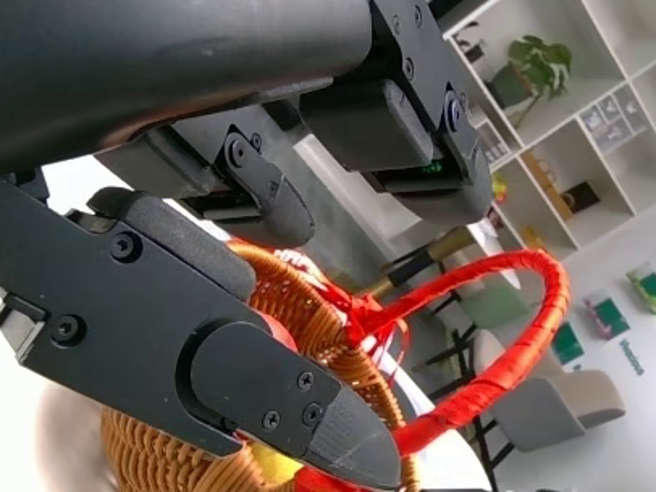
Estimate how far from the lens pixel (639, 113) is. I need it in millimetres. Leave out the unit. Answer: 3498
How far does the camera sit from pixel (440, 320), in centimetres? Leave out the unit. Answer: 377.1
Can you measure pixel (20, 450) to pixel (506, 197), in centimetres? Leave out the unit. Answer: 377.5
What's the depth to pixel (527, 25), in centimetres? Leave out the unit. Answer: 331.7
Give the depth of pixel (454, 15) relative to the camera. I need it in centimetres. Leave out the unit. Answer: 316.7
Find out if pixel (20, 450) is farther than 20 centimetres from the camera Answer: Yes.
